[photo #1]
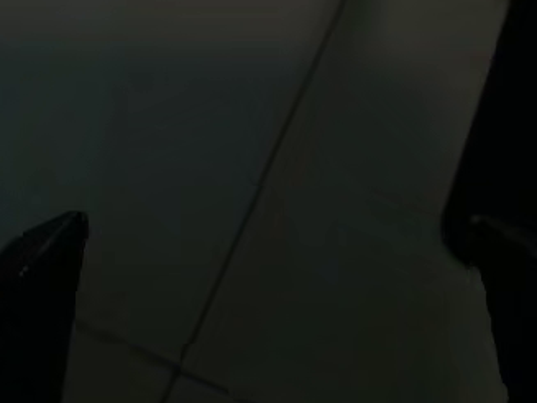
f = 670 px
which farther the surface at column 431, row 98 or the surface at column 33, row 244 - the surface at column 431, row 98
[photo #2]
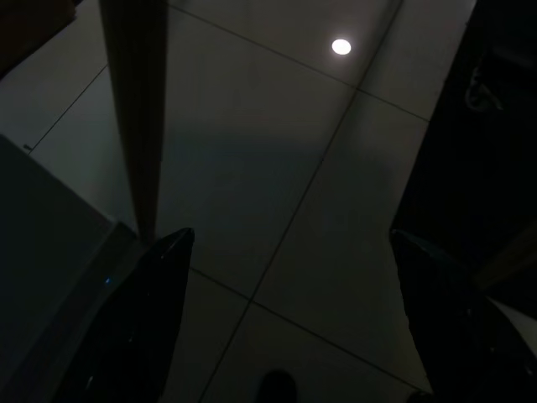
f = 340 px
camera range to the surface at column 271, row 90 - 34.1 inches
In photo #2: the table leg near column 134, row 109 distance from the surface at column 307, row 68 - 26.4 inches
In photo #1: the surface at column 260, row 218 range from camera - 29.9 inches
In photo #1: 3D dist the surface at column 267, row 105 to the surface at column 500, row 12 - 13.1 inches
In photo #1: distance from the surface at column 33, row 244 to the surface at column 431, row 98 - 30.6 inches
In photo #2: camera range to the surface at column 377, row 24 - 37.3 inches
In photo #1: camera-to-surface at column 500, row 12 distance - 34.0 inches
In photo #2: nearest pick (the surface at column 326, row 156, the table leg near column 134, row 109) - the table leg near column 134, row 109
